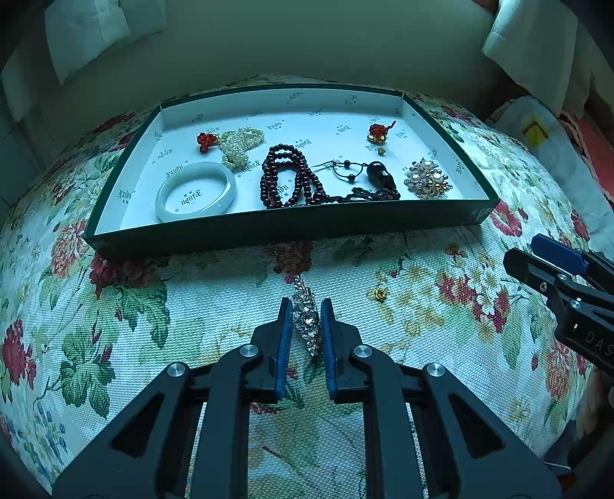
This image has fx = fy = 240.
Of the surface at column 411, row 382 and the surface at column 416, row 79, the camera is farther from the surface at column 416, row 79.
Of the surface at column 397, row 130 and the surface at column 335, row 389, the camera is farther from the surface at column 397, row 130.
Of the surface at column 364, row 184 and the surface at column 358, row 248, the camera is farther from the surface at column 364, row 184.
The camera is separated from the surface at column 489, row 242 by seventeen centimetres.
Going straight from the surface at column 335, row 389 to the surface at column 358, row 248 covers eleven centimetres.
